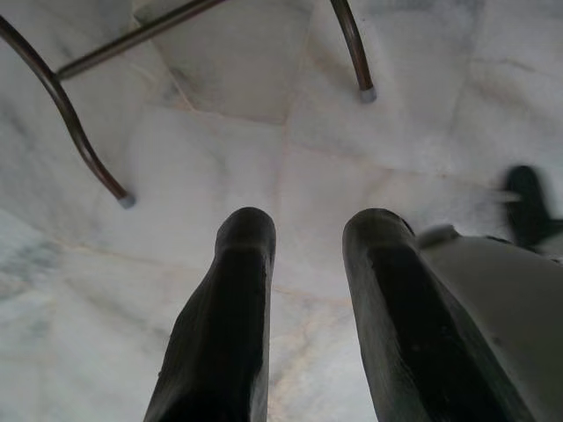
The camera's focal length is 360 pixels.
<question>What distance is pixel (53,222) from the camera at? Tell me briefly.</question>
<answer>Its depth is about 65.1 cm.</answer>
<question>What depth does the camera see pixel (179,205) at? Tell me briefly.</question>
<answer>I'd estimate 62.4 cm.</answer>
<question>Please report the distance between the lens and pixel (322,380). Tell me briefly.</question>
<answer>The depth is 62.9 cm.</answer>
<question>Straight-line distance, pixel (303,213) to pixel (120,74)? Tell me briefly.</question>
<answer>It's about 40.4 cm.</answer>
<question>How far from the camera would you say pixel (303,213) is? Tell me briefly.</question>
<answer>The camera is 60.6 cm from pixel (303,213).</answer>
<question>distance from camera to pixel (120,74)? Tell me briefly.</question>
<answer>62.8 cm.</answer>
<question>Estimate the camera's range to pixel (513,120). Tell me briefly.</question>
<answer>Roughly 56.2 cm from the viewpoint.</answer>
